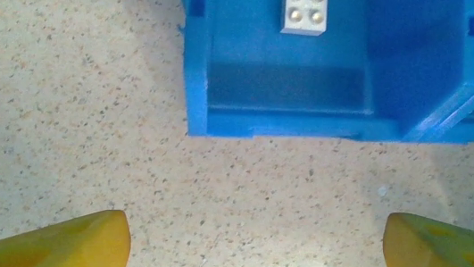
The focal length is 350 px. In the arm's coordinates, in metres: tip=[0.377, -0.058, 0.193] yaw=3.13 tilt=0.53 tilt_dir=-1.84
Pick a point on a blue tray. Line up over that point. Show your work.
Blue tray: at (278, 122)
Spot straight below the gripper: (221, 154)
Gap right in the picture ≈ 0.033 m
Gap up in the picture ≈ 0.026 m
Picture right, in the arm's axes = (cos(yaw), sin(yaw)) = (cos(3.13), sin(3.13)) = (-1.000, 0.012)
Picture up, in the arm's axes = (-sin(yaw), cos(yaw)) = (-0.012, -1.000)
Move = gap right * picture right + gap up * picture up = 0.033 * (-1.000, 0.012) + 0.026 * (-0.012, -1.000) = (-0.033, -0.026) m
New position = tip + move = (0.377, -0.058) + (-0.033, -0.026) = (0.344, -0.084) m
Length of the move = sqrt((-0.033)^2 + (-0.026)^2) = 0.042 m
Already lined up (within 0.02 m)? 0.042 >= 0.02, so no
